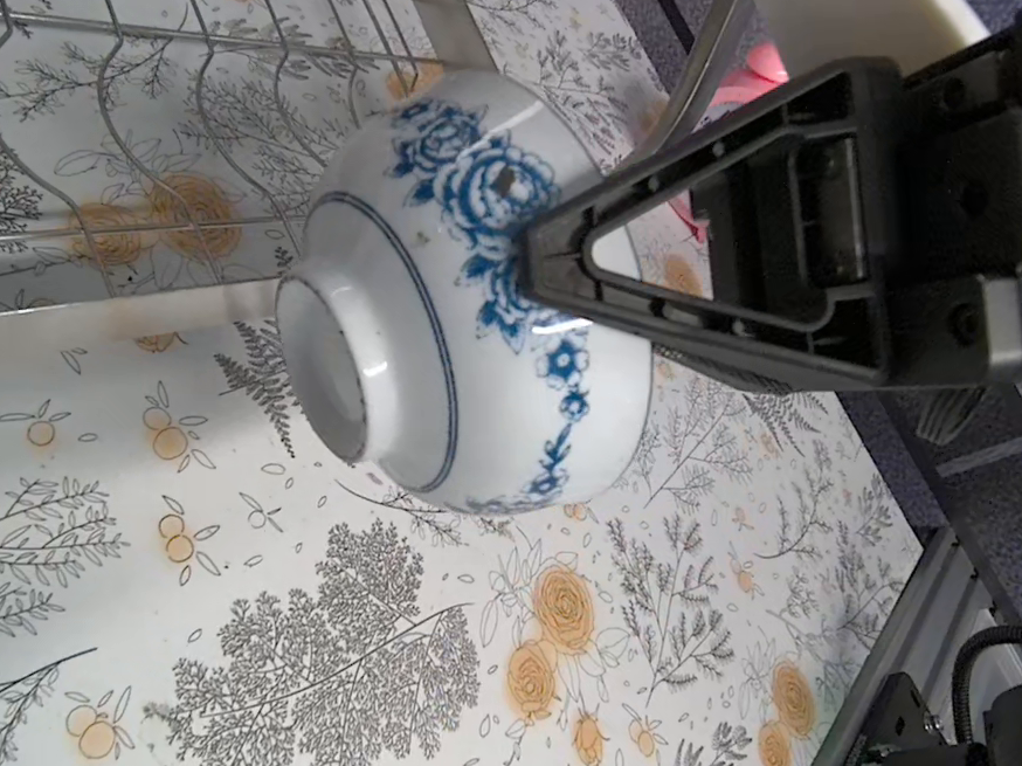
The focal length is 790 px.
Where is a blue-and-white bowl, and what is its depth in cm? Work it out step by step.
Position in the image: (413, 399)
Edges: (395, 109), (513, 512)
Size in the image = √((513 − 395)² + (512 − 109)²) = 420 px
Real size ≈ 9.5 cm
Distance = focal length × real size ÷ size in the image = 790 × 9.5 ÷ 420 = 17.9 cm
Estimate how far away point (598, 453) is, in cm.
18.8
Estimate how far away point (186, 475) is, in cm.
29.0
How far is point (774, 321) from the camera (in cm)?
16.7
